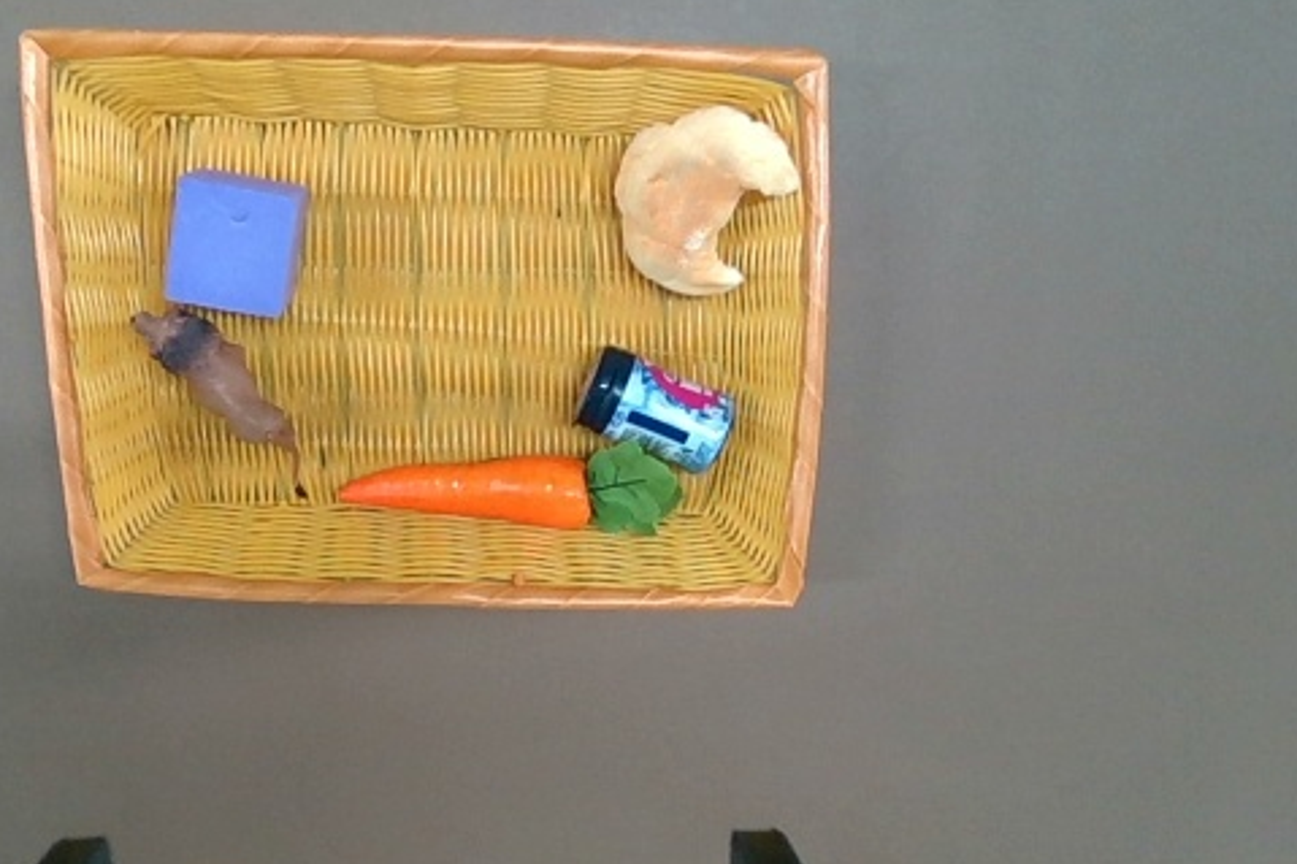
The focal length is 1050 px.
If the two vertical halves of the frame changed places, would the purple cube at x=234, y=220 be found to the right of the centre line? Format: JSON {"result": "yes"}
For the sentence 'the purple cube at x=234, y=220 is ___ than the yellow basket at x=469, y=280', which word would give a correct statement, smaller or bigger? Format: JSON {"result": "smaller"}
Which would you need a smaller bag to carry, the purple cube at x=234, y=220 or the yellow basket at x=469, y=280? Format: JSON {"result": "the purple cube"}
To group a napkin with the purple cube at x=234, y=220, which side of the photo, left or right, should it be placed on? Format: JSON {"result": "left"}
